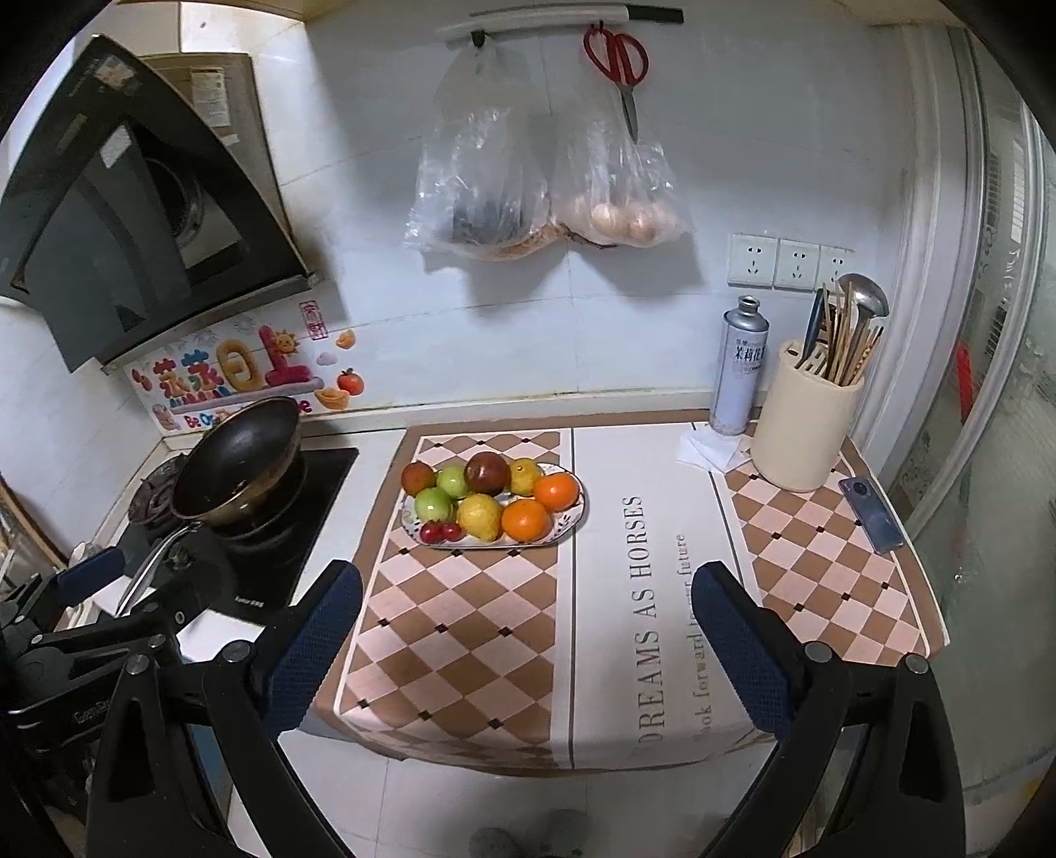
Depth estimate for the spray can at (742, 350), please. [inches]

About 22.1 in

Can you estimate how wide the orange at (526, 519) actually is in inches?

About 2.6 in

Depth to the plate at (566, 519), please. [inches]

About 22.5 in

